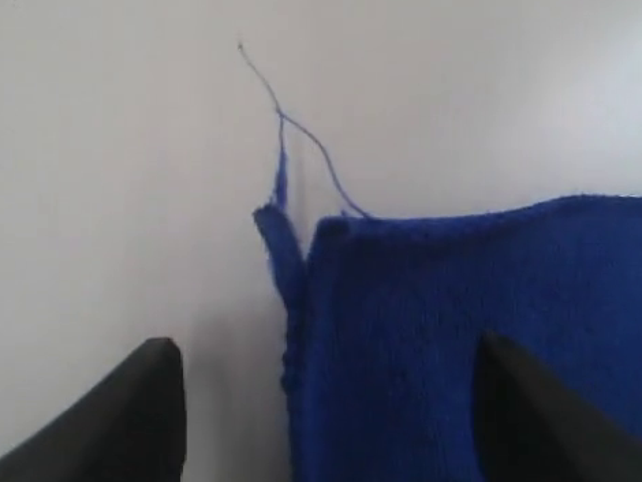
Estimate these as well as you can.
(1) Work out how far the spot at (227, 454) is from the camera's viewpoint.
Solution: 14.6 cm.
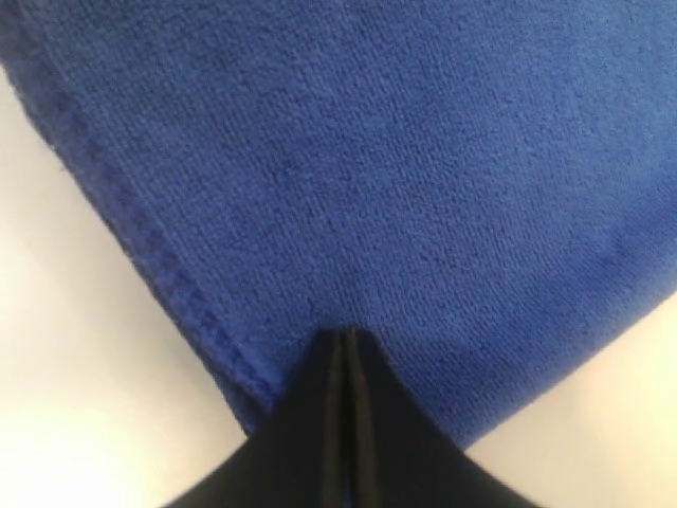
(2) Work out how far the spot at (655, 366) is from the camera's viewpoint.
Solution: 16.8 cm.
